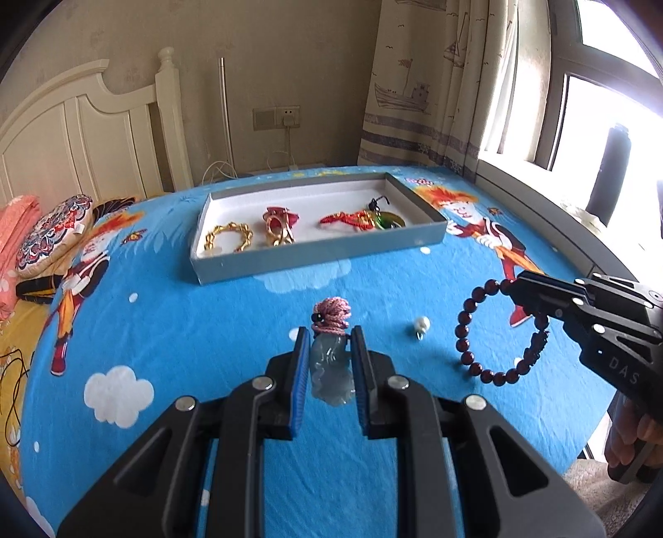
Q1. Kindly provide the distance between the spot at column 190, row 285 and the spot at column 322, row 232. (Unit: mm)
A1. 168

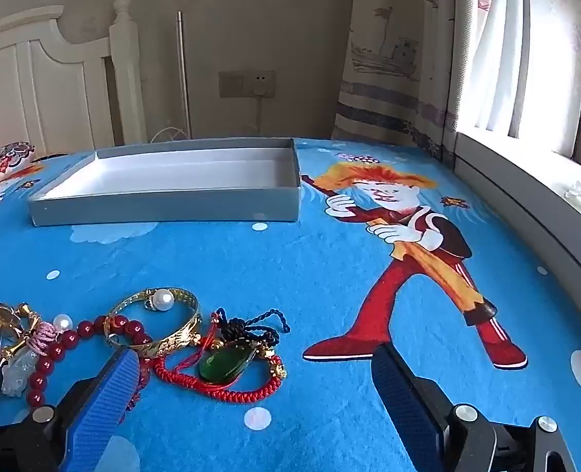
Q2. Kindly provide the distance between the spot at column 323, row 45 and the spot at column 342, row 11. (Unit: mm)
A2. 141

